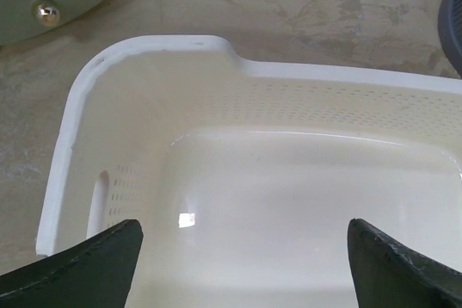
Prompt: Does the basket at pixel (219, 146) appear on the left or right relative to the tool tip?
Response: left

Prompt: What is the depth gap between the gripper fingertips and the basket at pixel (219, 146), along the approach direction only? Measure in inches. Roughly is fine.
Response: around 8 inches

